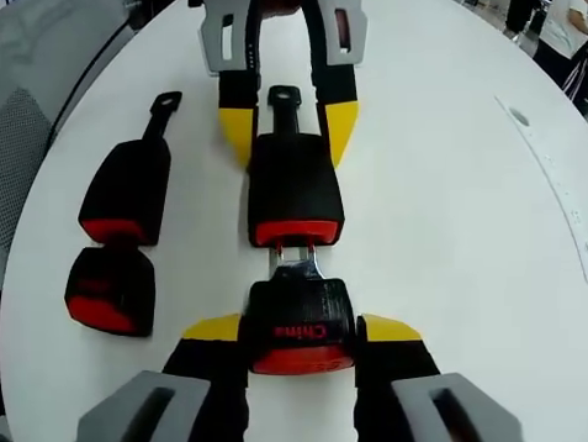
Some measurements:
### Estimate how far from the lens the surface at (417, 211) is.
Judging by eye, the surface at (417, 211) is 18 centimetres from the camera.

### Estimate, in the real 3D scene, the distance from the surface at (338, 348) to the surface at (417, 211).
distance from the surface at (338, 348) to the surface at (417, 211) is roughly 12 centimetres

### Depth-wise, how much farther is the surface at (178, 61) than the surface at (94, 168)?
Along the optical axis, the surface at (178, 61) lies beyond the surface at (94, 168) by 8 centimetres.

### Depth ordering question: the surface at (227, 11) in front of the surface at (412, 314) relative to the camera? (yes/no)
Yes

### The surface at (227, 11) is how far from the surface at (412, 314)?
The segment joining the surface at (412, 314) and the surface at (227, 11) has a length of 20 centimetres.

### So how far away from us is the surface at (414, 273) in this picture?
The camera is separated from the surface at (414, 273) by 16 centimetres.

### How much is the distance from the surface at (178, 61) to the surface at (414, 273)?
The real-world distance between the surface at (178, 61) and the surface at (414, 273) is approximately 33 centimetres.

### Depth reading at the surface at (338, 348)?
The surface at (338, 348) has a depth from the camera of 11 centimetres.

